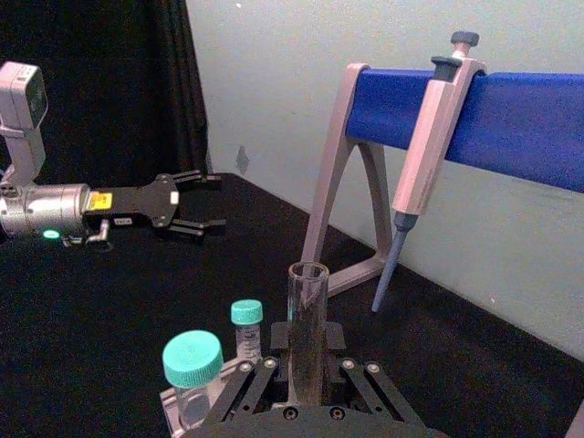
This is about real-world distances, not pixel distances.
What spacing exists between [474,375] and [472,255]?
14.4 centimetres

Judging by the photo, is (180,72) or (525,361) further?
(180,72)

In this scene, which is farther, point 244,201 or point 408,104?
point 244,201

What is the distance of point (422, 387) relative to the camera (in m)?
0.328

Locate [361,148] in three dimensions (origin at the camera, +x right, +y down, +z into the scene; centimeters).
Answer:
(8.3, -8.1, 41.2)

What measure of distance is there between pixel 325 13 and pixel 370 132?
0.916 feet

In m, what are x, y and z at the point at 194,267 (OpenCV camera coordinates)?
(-0.138, 0.070, 0.521)

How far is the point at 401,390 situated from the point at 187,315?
0.246 m

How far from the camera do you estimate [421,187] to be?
27.6cm

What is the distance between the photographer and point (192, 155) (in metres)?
1.024

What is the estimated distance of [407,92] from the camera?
31.1 centimetres

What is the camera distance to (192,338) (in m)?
0.219

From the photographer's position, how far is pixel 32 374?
348 millimetres

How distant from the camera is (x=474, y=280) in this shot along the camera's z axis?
16.97 inches

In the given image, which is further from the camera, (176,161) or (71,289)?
(176,161)

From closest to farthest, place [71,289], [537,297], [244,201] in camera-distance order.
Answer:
[537,297]
[71,289]
[244,201]

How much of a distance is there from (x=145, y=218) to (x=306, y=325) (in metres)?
0.300

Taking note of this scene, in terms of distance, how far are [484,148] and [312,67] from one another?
1.270 feet

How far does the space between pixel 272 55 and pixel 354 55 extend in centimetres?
21.4

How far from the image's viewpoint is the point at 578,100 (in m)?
0.213

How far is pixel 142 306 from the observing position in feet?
1.448

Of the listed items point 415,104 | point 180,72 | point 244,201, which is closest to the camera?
point 415,104

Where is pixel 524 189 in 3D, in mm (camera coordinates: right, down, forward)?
(236, -30, 359)
